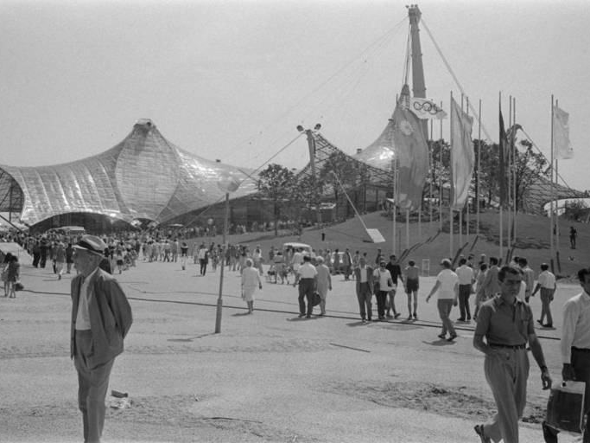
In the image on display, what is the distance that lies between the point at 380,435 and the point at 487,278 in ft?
26.0

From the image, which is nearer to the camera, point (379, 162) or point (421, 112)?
point (421, 112)

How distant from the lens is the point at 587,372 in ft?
16.9

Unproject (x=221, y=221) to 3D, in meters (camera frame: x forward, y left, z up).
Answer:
(78.83, 8.67, 0.05)

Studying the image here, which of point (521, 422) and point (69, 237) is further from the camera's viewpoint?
point (69, 237)

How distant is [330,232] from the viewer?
4819cm

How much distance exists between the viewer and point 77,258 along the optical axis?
501 centimetres

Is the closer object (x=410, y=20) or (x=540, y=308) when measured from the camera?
(x=540, y=308)

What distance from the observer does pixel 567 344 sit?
5215 millimetres

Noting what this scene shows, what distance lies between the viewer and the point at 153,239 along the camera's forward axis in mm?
47187

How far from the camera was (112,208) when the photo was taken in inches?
3136

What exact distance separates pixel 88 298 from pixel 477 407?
153 inches

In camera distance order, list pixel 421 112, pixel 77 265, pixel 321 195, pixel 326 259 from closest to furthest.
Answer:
pixel 77 265, pixel 421 112, pixel 326 259, pixel 321 195

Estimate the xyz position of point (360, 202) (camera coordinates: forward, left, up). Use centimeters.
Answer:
(7090, -701, 198)

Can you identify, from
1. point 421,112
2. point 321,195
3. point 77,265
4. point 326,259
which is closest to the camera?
point 77,265

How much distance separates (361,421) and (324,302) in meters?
9.19

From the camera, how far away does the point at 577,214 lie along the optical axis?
5854cm

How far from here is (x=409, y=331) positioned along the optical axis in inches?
492

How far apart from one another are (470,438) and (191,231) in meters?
55.8

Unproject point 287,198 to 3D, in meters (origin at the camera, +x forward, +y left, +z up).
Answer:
(58.42, 0.68, 2.01)

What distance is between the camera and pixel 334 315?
15.1 metres

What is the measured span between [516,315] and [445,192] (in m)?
62.7

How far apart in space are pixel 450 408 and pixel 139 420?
2.93 metres
